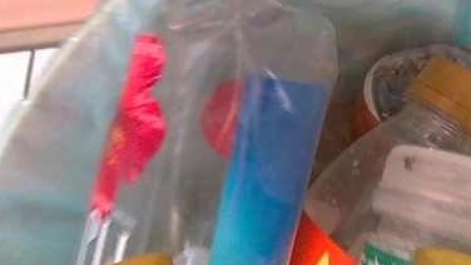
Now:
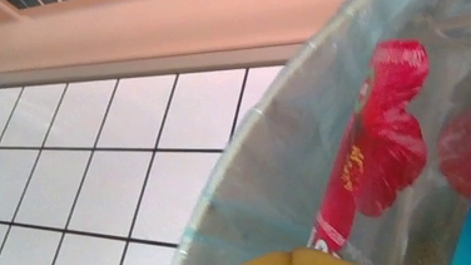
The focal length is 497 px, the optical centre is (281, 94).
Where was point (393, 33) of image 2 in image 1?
[145, 27]
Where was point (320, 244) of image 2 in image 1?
[94, 213]
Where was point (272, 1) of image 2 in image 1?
out of view
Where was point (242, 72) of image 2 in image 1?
[27, 54]
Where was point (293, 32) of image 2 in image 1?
[81, 10]
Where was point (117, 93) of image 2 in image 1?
out of view
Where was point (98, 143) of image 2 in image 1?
out of view
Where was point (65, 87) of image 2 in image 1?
out of view
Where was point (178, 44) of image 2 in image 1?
out of view
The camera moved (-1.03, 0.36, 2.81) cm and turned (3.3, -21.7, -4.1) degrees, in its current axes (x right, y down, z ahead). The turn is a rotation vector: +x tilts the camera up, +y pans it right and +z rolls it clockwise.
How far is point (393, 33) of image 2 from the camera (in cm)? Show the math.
Same point in image 1: (145, 27)
Lens distortion: small
Corrected for the turn = (145, 27) rotated by (-3.3, 21.7, 4.1) degrees = (341, 55)
Shift in x = 341 − 393 = -52 px
Pixels from centre = 341 − 281 = 60 px
Depth = (focal length × move right − pixels from centre × move ahead) ÷ shift = (497 × (-1.03) − 60 × 2.81) ÷ (-52) = (-511.91 − 168.6) ÷ (-52) = -680.51 ÷ (-52) = 13.1 cm
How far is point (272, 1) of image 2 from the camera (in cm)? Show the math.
Same point in image 1: out of view, so can't triangulate
Depth ≈ 50.4 cm
